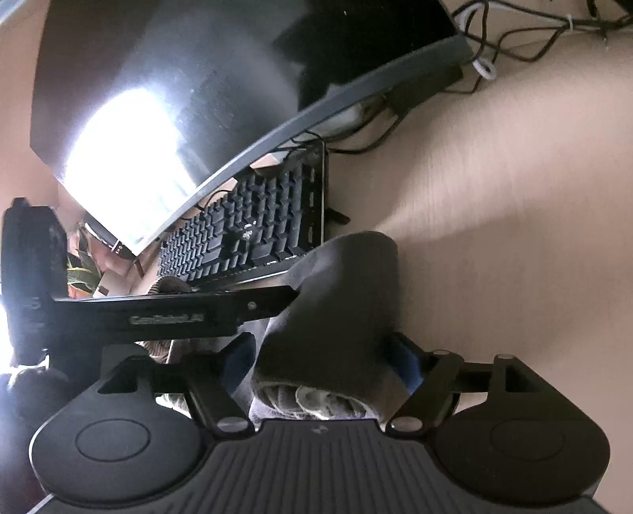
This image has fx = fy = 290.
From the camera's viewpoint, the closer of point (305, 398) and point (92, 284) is point (305, 398).
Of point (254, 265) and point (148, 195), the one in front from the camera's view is point (254, 265).
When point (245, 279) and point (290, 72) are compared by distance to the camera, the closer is point (290, 72).
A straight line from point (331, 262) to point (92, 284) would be 108 centimeters long.
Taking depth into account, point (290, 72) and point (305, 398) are 22 centimeters apart.
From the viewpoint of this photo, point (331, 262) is 15 centimeters away.
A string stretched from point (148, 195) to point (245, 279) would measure 26 centimeters.
